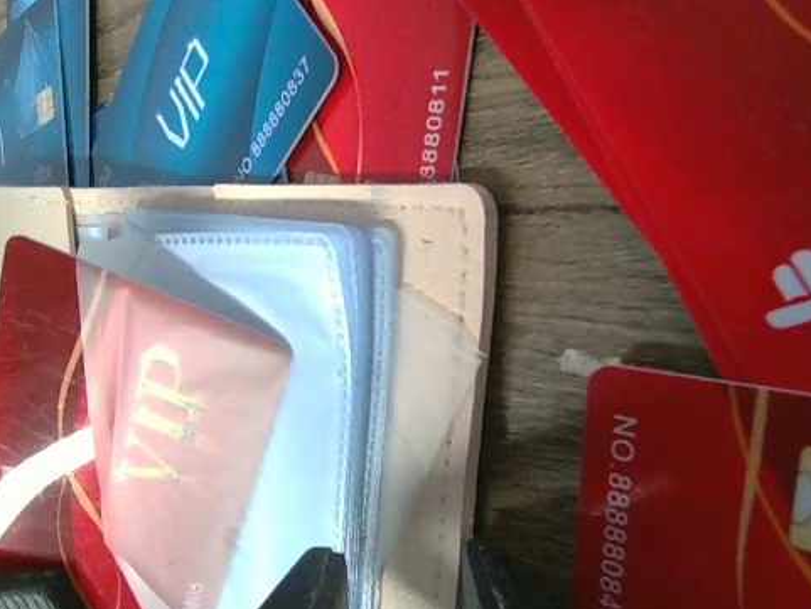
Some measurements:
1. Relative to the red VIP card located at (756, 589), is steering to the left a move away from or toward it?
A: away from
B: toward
A
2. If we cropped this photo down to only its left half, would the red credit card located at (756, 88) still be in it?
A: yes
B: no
B
